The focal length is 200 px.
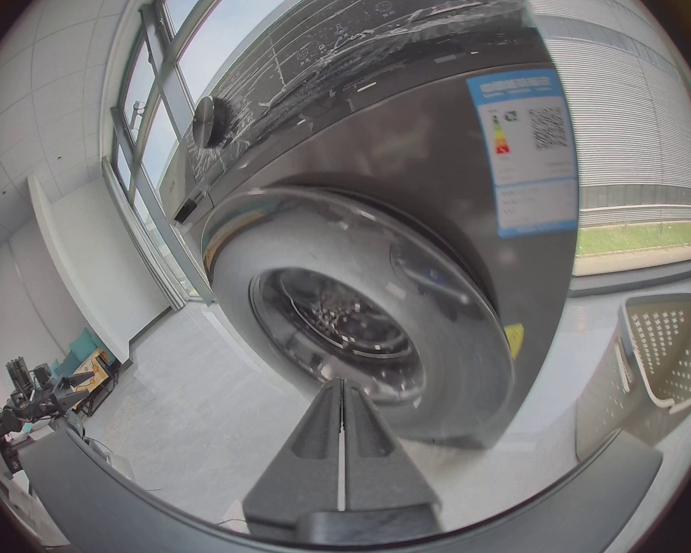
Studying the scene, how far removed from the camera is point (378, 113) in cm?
11.3

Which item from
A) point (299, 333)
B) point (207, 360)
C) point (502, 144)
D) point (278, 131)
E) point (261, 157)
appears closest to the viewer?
point (502, 144)

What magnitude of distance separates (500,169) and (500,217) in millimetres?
34

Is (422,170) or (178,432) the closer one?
(422,170)

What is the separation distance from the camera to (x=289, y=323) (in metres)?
0.421

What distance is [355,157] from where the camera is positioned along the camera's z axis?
140 millimetres

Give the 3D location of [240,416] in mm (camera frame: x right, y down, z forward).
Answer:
(-470, 639, 731)

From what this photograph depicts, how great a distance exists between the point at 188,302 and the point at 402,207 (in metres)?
3.736

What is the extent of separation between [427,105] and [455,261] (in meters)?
0.119

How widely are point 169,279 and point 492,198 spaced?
147.79 inches

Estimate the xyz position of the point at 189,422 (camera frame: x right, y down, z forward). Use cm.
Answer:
(-81.6, 78.5, 73.9)

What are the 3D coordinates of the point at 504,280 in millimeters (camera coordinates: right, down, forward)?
(134, 3, 144)

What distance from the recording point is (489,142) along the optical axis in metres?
0.097

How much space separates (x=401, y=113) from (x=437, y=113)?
0.078 feet

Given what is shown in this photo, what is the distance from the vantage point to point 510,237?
12.4 centimetres

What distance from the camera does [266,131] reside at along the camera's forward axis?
0.145m

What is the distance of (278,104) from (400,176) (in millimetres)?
114

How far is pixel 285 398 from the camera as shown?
76.4 centimetres

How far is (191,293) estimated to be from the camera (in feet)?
8.877

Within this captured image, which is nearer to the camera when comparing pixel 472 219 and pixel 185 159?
pixel 472 219

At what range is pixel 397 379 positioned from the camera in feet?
1.135

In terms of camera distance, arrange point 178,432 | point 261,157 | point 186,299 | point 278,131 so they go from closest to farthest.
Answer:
point 278,131
point 261,157
point 178,432
point 186,299

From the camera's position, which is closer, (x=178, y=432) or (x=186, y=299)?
(x=178, y=432)
